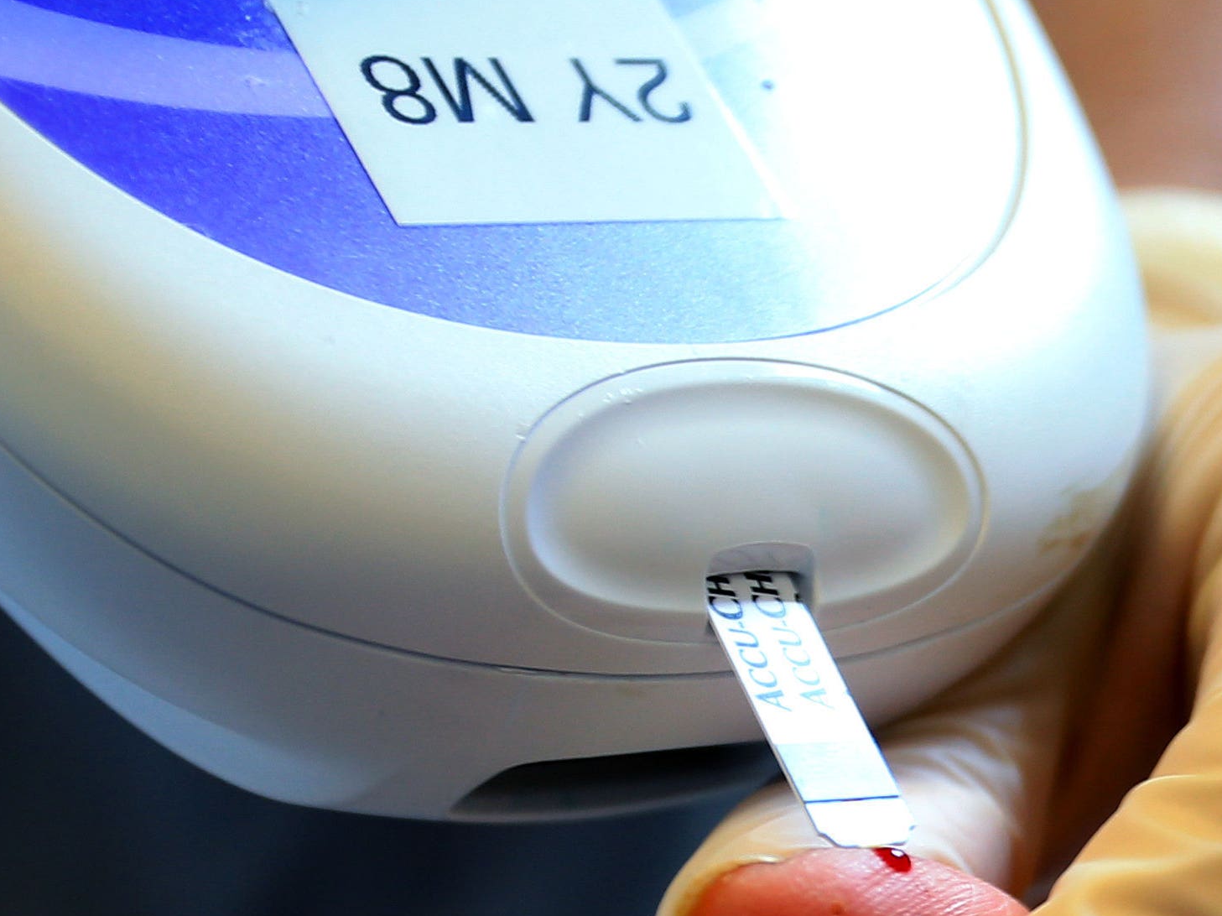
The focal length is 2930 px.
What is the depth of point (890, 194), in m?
0.199
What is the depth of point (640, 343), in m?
0.181
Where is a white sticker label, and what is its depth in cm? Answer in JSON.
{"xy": [516, 89], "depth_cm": 19.5}
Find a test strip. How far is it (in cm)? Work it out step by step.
Location: (807, 709)
Opposite edges: (733, 575), (885, 848)
Size in pixels = √((885 − 733)² + (848 − 575)²) = 312 px
Physical size ≈ 1.9 cm
Distance from the camera = focal length × physical size / size in pixels = 2930 × 1.9 / 312 = 17.8 cm
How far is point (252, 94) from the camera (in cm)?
18.9
